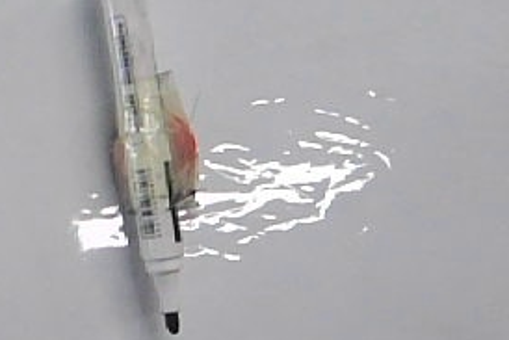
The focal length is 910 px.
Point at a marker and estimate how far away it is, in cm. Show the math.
Pixel: (147, 158)
Opposite edges: (119, 135), (167, 130)
Span in the image = √((167 − 119)² + (135 − 130)²) = 48 px
Actual span ≈ 1.6 cm
Depth = focal length × actual span / span in the image = 910 × 1.6 / 48 = 30.3 cm
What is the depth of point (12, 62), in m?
0.322
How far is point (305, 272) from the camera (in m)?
0.332
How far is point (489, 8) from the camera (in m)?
0.347
